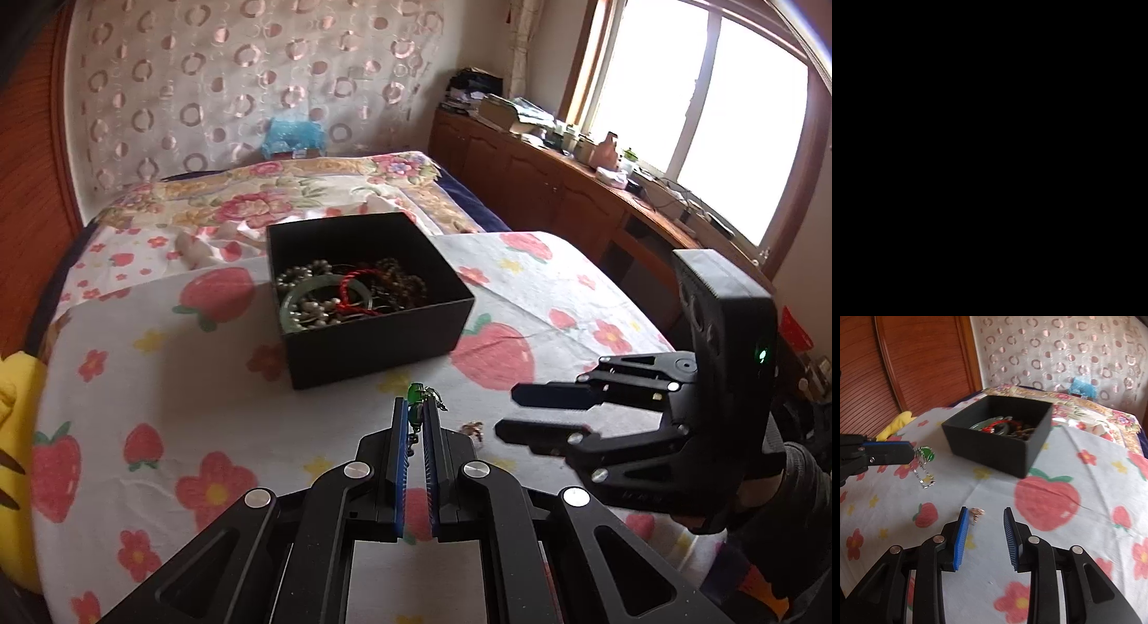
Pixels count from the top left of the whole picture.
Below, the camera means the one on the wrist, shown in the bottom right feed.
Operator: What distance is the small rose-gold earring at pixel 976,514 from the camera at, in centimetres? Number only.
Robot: 15.2
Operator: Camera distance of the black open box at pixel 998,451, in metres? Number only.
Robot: 0.166
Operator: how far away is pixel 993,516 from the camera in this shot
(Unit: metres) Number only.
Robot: 0.148
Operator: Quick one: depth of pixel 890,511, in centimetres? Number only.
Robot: 16.2
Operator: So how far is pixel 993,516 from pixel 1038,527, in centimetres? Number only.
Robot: 4.8
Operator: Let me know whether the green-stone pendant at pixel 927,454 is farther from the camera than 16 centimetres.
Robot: Nope.
